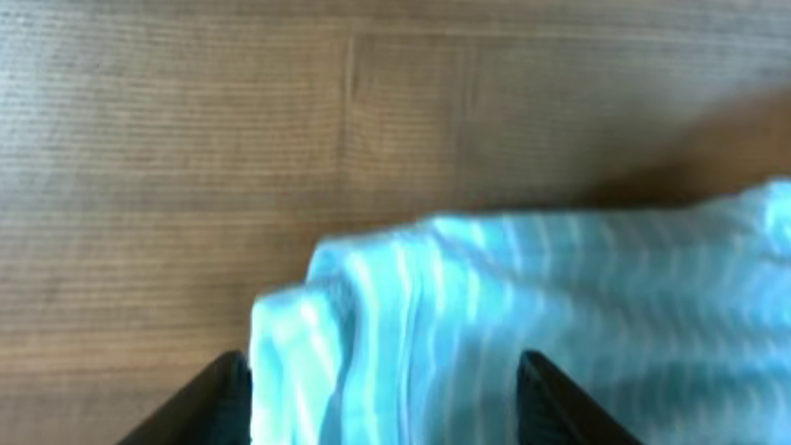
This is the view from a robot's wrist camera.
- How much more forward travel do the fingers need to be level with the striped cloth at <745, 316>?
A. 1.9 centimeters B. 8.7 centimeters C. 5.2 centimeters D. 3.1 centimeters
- B
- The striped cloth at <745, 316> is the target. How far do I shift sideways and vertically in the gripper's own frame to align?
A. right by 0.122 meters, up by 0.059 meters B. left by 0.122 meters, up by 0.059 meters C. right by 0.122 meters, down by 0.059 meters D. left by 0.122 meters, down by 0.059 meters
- C
